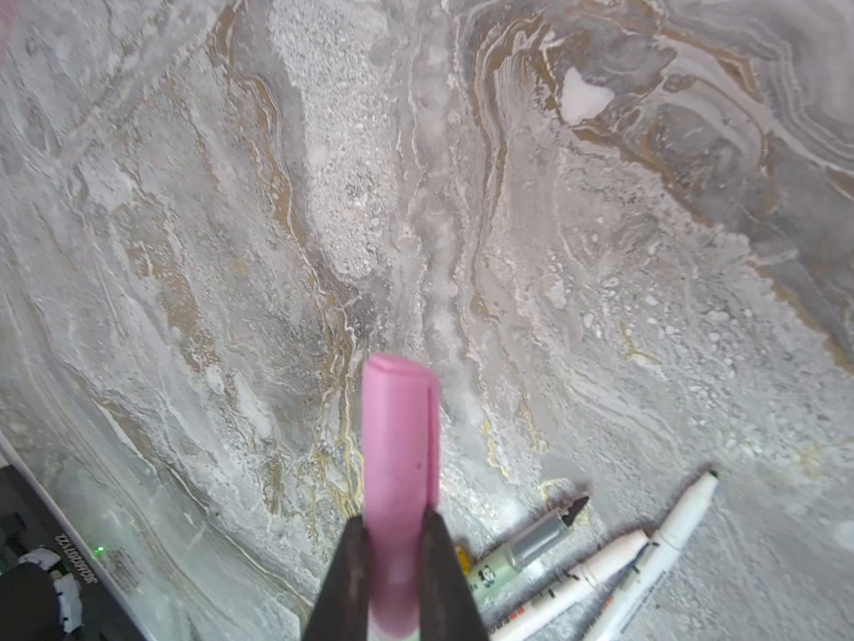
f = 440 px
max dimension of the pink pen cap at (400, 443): 5.7 cm
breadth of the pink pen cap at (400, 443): 1.5 cm
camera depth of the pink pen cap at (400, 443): 8.4 cm
